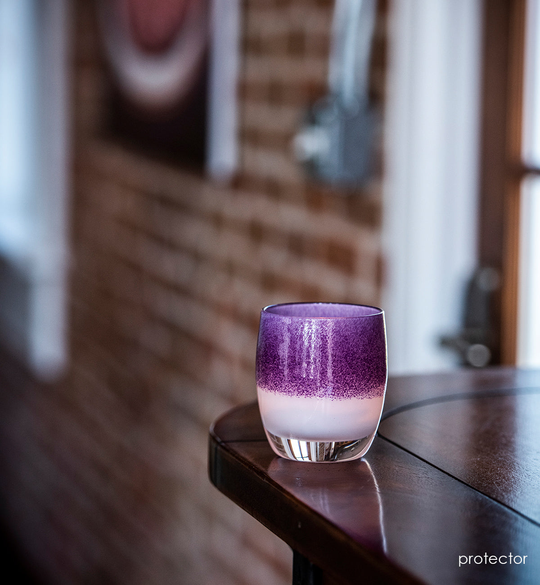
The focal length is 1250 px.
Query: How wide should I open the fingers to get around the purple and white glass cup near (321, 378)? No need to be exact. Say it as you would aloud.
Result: three inches
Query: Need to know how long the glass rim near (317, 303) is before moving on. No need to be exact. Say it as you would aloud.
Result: three inches
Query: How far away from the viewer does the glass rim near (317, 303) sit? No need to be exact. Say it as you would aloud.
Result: thirty-one inches
